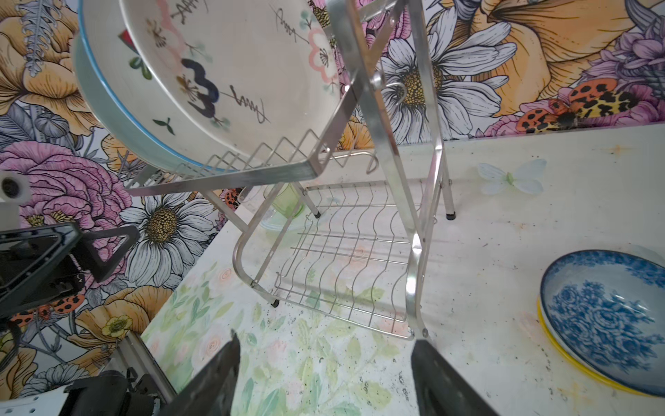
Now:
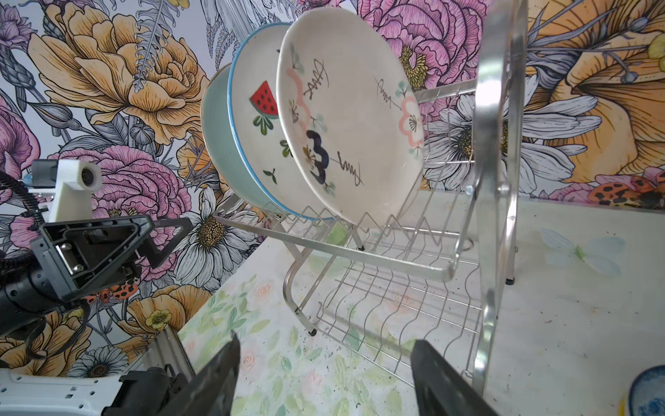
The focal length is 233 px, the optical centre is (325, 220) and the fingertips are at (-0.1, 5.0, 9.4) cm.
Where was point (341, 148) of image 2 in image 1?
[234, 82]
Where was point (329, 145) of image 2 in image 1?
[217, 77]
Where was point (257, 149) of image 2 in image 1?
[138, 94]
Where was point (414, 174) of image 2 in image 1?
[330, 110]
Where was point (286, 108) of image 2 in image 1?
[142, 28]
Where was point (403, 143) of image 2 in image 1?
[316, 79]
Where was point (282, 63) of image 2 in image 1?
out of view
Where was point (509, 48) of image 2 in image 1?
out of view
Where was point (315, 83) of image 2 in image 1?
[187, 6]
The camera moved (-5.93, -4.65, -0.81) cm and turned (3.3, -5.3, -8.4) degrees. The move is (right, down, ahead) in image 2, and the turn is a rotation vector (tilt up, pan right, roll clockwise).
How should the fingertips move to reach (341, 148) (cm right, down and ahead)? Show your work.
Same point in image 1: (234, 82)
Lens distortion: small
Without the rotation = (234, 82) rotated by (-3.3, 5.3, 8.4) degrees = (279, 93)
Disparity in x = 279 - 341 = -62 px
Pixels from centre = 279 - 325 = -46 px
Depth = (focal length × move right - pixels from centre × move ahead) / disparity = (233 × (-5.93) - (-46) × (-0.81)) / (-62) = (-1381.69 - 37.26) / (-62) = -1418.95 / (-62) = 22.9 cm
Right of the camera ≈ 1.5 cm
Down from the camera ≈ -6.5 cm
From the fingertips = (right, down, depth) - fingertips = (1.5, -6.5, 22.9) - (-0.1, 5.0, 9.4) = (1.6, -11.5, 13.5) cm
If I closed now, would that point be between the fingertips? no
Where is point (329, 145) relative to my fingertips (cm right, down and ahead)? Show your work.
Same point in image 1: (217, 77)
Lens distortion: small
Without the rotation = (217, 77) rotated by (-3.3, 5.3, 8.4) degrees = (265, 87)
Disparity in x = 265 - 329 = -64 px
Pixels from centre = 265 - 325 = -60 px
Depth = (focal length × move right - pixels from centre × move ahead) / disparity = (233 × (-5.93) - (-60) × (-0.81)) / (-64) = (-1381.69 - 48.6) / (-64) = -1430.29 / (-64) = 22.3 cm
Right of the camera ≈ 0.3 cm
Down from the camera ≈ -6.7 cm
From the fingertips = (right, down, depth) - fingertips = (0.3, -6.7, 22.3) - (-0.1, 5.0, 9.4) = (0.4, -11.7, 12.9) cm
If I closed now, would that point be between the fingertips? no
